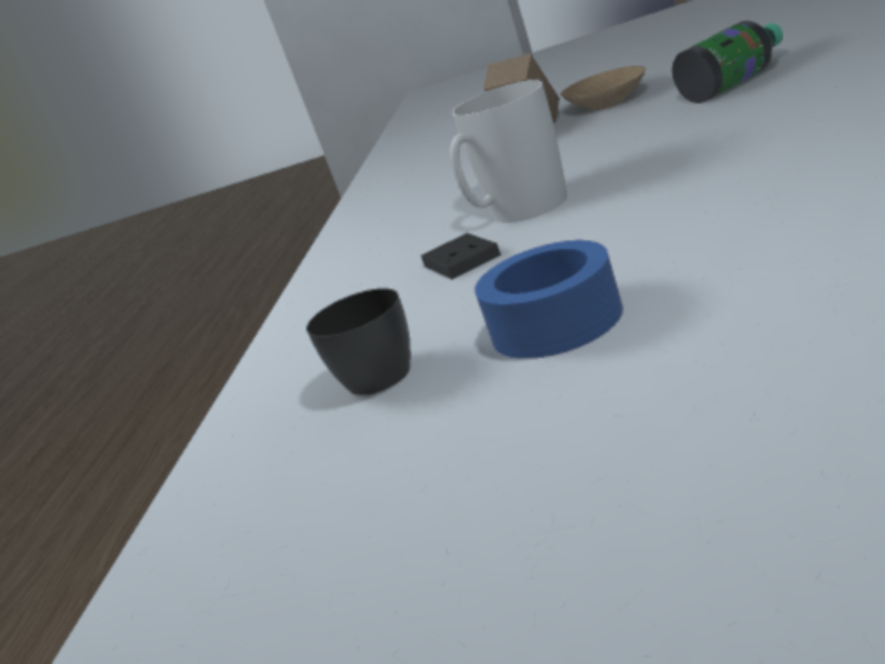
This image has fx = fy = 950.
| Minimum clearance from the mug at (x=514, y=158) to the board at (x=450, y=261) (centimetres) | 3.2 |
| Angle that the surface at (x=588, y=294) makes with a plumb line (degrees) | 0 |
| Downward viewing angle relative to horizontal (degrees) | 23 |
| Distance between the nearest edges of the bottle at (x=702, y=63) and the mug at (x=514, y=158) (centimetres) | 25.5 |
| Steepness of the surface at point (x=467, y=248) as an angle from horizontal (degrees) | 2 |
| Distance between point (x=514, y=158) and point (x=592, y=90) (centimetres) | 45.1 |
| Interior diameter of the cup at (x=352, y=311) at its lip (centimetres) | 7.7 |
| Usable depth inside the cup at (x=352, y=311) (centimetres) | 6.0 |
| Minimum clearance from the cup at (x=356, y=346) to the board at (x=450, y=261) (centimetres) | 14.4 |
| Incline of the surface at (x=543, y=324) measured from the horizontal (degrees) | 90 |
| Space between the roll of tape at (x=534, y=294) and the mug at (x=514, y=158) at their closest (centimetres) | 21.5 |
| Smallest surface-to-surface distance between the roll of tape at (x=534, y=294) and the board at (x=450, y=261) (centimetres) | 13.5 |
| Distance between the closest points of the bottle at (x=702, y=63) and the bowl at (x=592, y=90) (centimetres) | 7.9 |
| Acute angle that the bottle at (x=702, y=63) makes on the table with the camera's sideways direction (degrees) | 34 |
